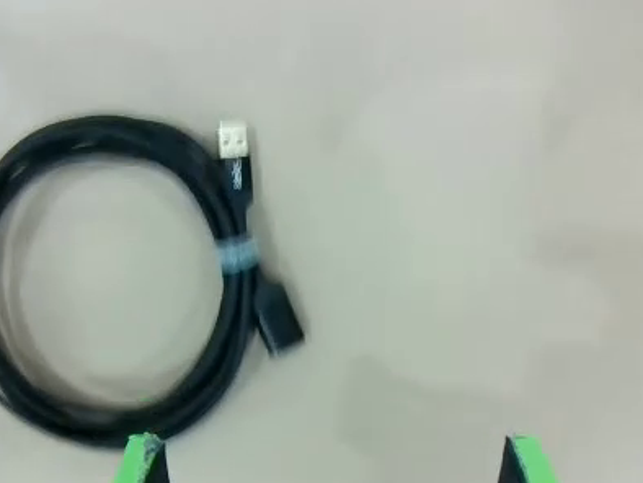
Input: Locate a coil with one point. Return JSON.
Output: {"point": [103, 299]}
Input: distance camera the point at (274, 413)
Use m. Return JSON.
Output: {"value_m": 0.262}
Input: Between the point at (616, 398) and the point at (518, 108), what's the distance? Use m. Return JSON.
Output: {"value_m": 0.150}
